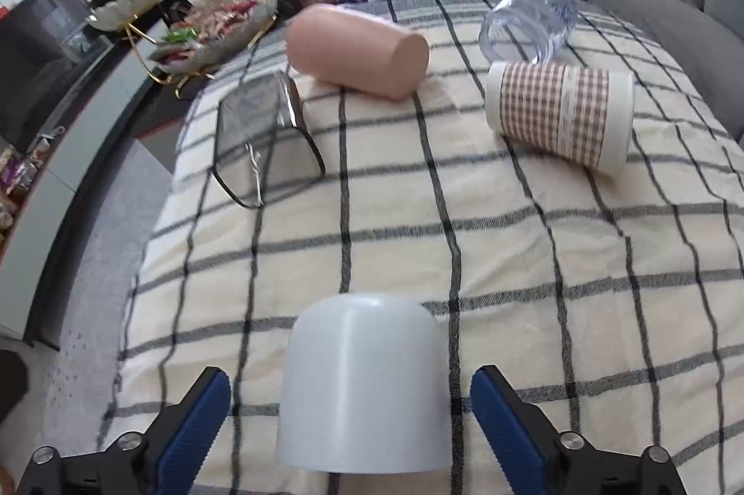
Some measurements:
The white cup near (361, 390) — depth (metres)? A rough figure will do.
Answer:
0.11 metres.
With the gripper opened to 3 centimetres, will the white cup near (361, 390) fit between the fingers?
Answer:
No.
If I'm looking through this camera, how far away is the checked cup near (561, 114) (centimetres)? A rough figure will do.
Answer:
15 centimetres.
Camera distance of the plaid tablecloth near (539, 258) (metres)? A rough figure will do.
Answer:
0.17 metres.
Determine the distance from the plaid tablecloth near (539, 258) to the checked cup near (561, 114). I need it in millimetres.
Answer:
85 millimetres.
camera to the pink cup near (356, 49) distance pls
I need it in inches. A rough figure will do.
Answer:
8 inches.
